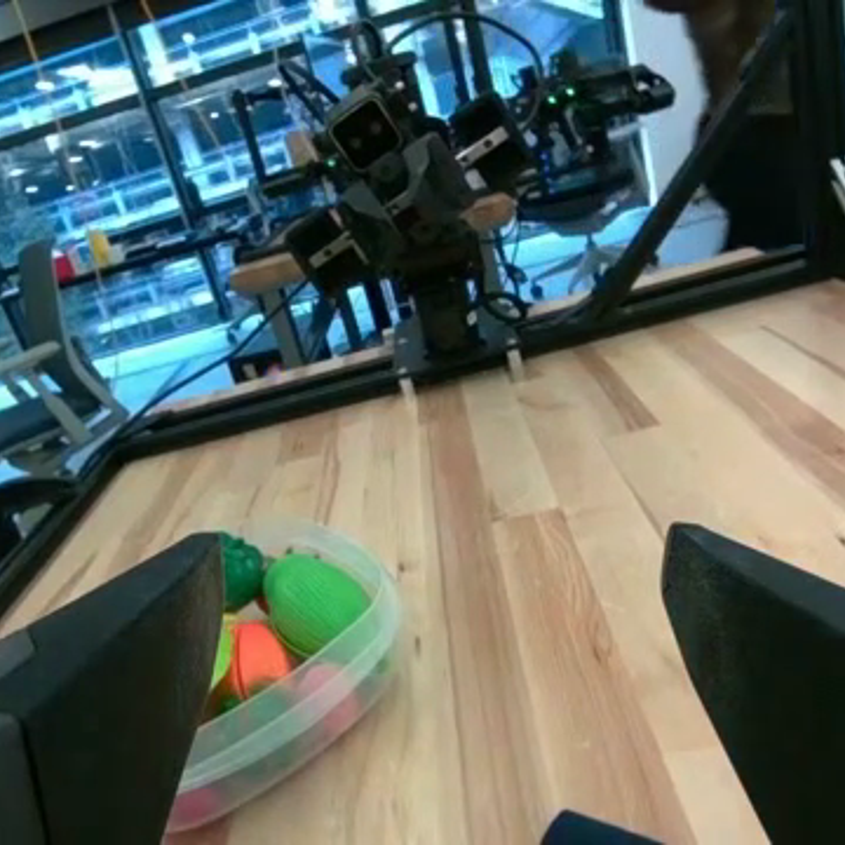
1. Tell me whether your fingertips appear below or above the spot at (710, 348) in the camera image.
below
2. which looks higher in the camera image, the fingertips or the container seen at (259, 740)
the fingertips
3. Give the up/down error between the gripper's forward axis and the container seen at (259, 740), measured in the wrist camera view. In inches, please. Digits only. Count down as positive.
6.3
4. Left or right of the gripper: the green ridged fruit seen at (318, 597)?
left
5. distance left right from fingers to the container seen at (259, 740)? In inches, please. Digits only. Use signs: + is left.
2.1
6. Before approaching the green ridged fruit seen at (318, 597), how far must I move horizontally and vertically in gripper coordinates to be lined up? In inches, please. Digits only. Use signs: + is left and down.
1.4, 5.8
